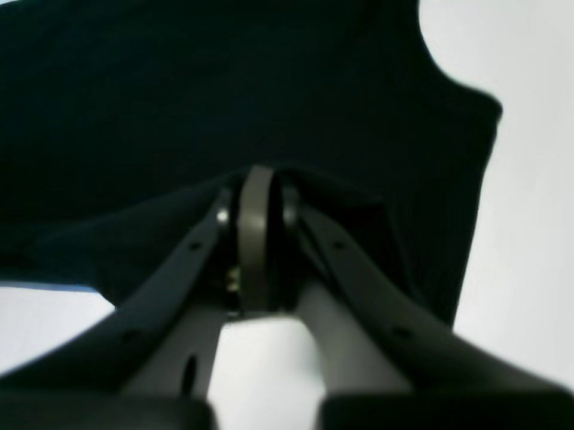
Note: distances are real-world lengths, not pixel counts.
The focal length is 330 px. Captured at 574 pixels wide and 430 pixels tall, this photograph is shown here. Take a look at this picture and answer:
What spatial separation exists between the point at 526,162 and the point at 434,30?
138mm

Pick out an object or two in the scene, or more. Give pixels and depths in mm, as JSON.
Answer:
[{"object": "T-shirt", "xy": [184, 89], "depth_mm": 315}]

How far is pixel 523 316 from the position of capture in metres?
0.205

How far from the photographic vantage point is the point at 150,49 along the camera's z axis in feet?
1.102

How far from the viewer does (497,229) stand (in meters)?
0.226

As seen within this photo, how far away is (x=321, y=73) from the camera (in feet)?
0.980

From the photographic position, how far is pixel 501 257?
0.219 meters

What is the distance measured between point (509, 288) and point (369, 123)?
155 millimetres

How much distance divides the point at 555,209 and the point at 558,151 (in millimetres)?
42

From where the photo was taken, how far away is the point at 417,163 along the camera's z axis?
254 mm

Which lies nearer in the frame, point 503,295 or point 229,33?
point 503,295

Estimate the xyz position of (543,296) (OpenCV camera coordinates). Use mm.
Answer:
(154, 49, 206)

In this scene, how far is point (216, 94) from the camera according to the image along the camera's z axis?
1.009ft

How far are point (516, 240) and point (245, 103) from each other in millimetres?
235

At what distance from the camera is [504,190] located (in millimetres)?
232

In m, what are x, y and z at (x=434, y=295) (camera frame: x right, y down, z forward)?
(0.097, 0.053, 0.221)

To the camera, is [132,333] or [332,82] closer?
[132,333]

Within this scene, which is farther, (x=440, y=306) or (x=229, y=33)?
(x=229, y=33)
